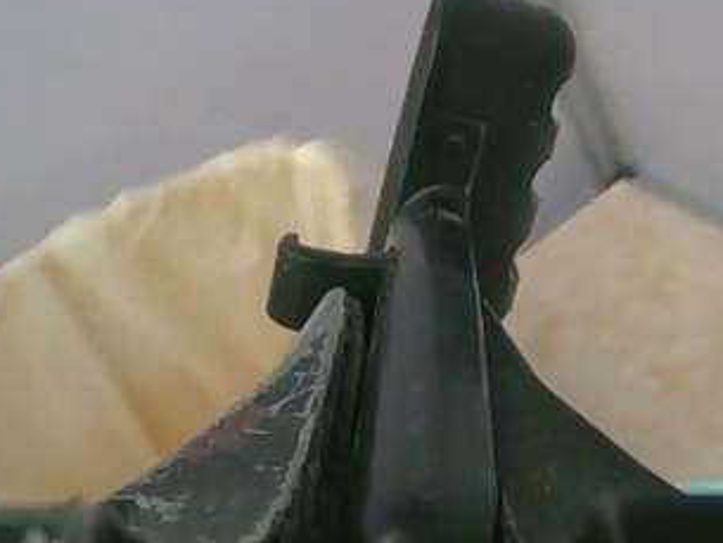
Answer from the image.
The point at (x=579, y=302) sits 32 in from the camera.
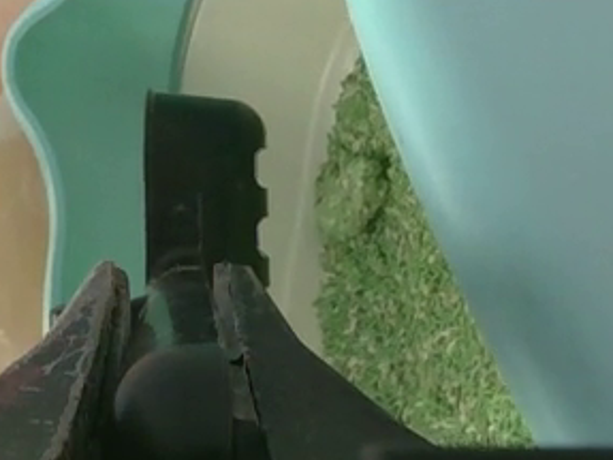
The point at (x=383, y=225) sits 17 in from the camera.
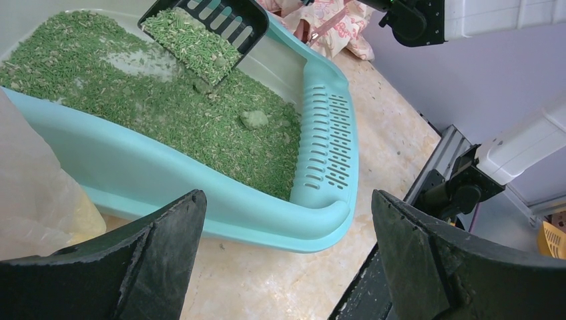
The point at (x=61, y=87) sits 14 in from the camera.
